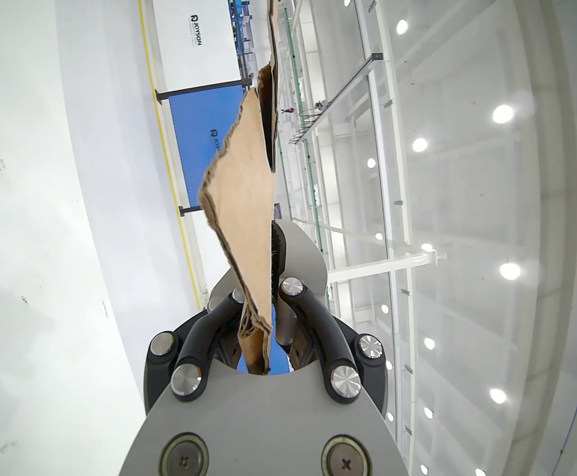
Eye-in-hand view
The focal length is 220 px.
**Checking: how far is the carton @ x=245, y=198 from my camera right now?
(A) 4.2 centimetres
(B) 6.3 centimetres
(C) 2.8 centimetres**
(B)

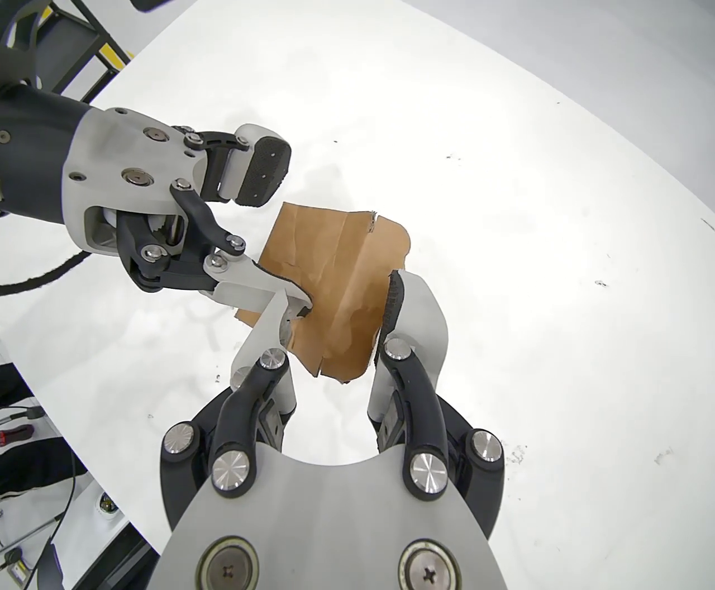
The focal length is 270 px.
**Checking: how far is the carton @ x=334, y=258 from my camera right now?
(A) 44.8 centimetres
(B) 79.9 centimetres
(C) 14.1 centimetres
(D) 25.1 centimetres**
(C)

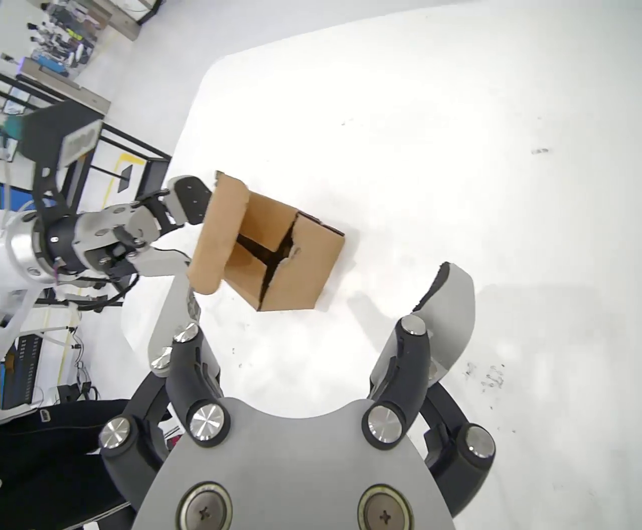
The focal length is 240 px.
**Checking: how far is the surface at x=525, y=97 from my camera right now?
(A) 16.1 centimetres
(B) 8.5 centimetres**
(A)

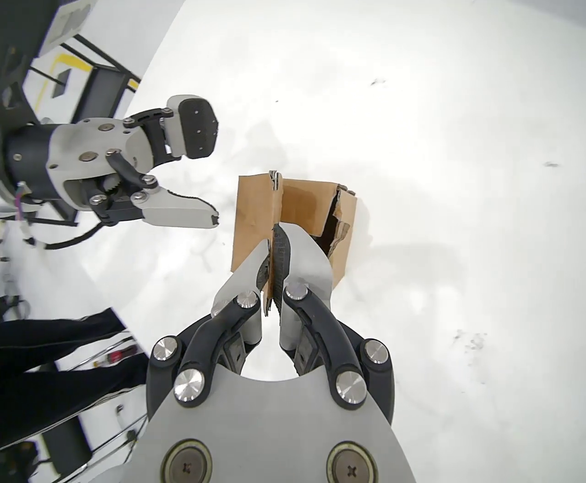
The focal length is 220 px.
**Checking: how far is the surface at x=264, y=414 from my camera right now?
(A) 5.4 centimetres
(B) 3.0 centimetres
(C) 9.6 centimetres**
(A)

